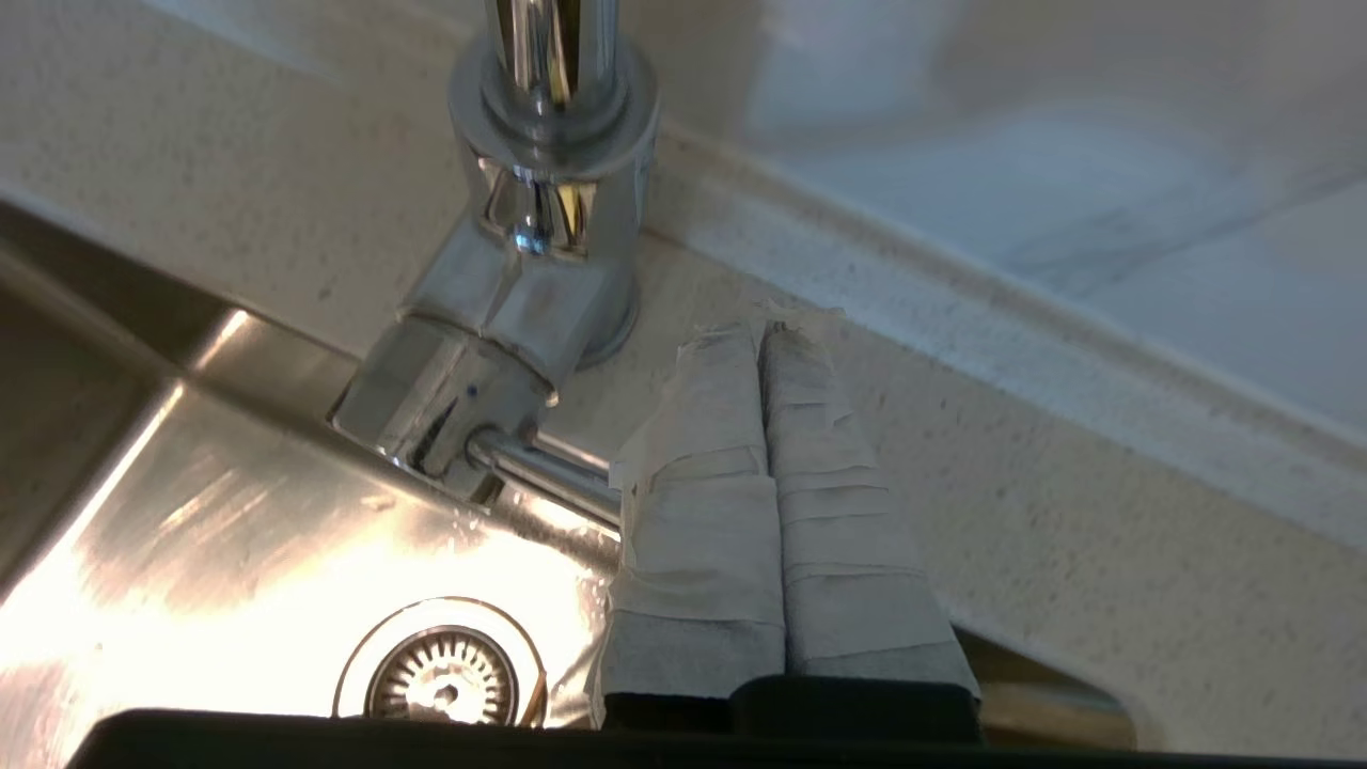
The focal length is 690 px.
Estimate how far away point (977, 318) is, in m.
0.245
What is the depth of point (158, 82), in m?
0.258
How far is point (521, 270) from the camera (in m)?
0.172
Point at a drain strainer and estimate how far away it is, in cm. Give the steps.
Location: (443, 676)
Opposite edges: (378, 669), (513, 678)
Apparent size = sqrt((513 - 378)**2 + (678 - 669)**2) = 135 px
Physical size ~ 7.6 cm
Distance from the camera = focal length * physical size / apparent size = 690 * 7.6 / 135 = 38.8 cm
